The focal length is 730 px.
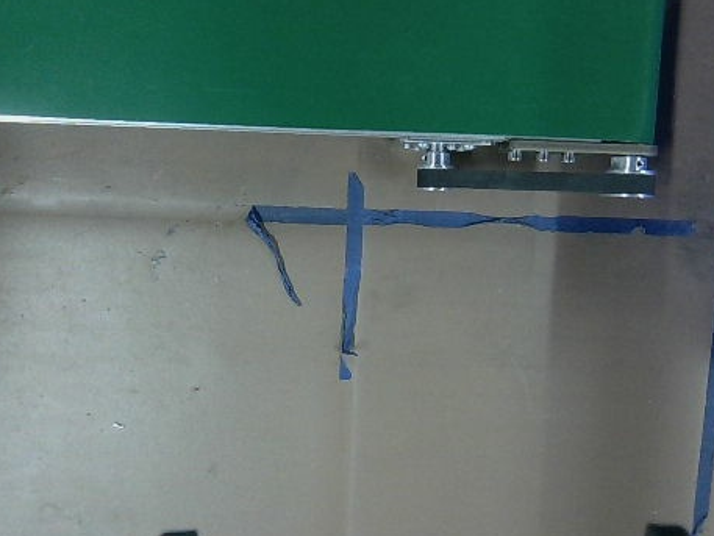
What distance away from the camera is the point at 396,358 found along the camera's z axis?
45.5cm

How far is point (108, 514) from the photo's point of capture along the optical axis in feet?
1.500

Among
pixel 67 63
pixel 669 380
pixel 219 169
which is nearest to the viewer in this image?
pixel 67 63

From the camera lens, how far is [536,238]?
45.2 centimetres

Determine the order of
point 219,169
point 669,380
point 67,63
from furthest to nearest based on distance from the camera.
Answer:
point 669,380 > point 219,169 > point 67,63

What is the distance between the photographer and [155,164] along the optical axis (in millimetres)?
435

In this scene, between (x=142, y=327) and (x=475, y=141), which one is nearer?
(x=475, y=141)

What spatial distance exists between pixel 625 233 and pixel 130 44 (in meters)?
0.307

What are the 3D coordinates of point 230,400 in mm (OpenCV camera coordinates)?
(-79, 83, 453)

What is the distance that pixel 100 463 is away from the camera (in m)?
0.453

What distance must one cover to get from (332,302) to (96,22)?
7.95 inches

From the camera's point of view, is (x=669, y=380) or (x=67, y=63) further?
(x=669, y=380)

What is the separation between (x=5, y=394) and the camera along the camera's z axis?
0.446 m

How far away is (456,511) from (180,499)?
0.177 m

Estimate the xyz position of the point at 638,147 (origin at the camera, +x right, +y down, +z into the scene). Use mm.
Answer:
(145, -62, 375)

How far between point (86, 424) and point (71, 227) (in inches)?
4.80

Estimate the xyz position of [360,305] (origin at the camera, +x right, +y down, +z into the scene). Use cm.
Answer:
(0.2, 2.3, 45.1)

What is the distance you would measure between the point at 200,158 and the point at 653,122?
254 millimetres

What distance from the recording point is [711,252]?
0.458 m

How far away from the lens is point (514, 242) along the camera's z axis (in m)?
0.451

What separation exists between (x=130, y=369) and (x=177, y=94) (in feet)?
0.587

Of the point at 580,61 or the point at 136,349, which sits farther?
the point at 136,349

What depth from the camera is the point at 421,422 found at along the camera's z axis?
0.461 metres
